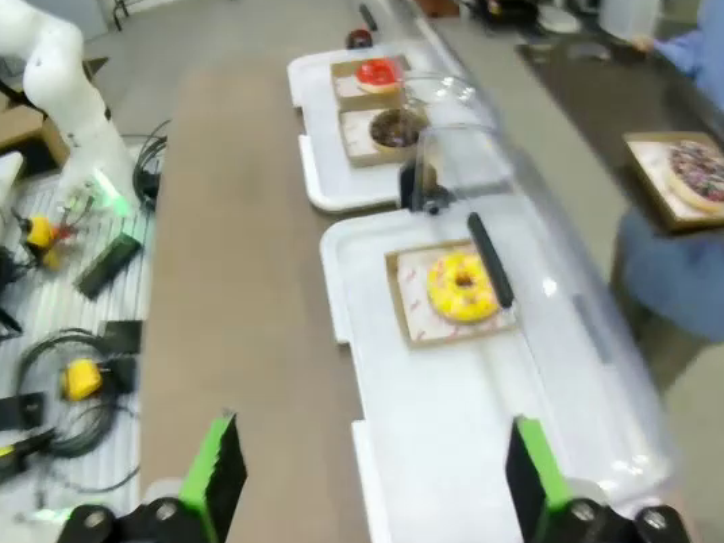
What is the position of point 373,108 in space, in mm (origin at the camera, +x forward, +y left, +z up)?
(839, -21, 289)

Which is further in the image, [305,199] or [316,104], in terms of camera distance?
[316,104]

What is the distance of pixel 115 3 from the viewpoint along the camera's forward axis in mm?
3315

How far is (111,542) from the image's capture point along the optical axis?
0.087 m

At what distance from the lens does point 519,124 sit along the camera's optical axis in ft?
7.264

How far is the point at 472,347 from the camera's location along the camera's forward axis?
1.814 ft

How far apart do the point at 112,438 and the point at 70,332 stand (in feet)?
0.772

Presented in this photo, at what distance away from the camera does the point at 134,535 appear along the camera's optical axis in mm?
93

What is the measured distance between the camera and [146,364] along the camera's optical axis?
57.5 centimetres

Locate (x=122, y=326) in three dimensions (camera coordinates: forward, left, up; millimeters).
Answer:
(775, 414, -91)

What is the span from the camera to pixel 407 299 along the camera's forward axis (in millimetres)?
599

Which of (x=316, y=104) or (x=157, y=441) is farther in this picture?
(x=316, y=104)

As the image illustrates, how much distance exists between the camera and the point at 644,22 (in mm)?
2682

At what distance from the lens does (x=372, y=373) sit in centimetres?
54.2

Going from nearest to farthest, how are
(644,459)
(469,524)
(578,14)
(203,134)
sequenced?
(644,459)
(469,524)
(203,134)
(578,14)

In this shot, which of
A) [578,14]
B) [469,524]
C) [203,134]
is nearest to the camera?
[469,524]

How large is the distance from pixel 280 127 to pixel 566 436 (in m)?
0.714

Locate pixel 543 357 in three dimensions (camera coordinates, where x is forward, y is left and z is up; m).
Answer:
(0.346, -0.136, -0.063)

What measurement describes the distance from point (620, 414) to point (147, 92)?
2892 millimetres

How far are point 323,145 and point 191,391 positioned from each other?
0.448 meters

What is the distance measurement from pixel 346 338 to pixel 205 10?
3604mm

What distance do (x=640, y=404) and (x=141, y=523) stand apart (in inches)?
14.97

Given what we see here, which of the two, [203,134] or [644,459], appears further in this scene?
[203,134]
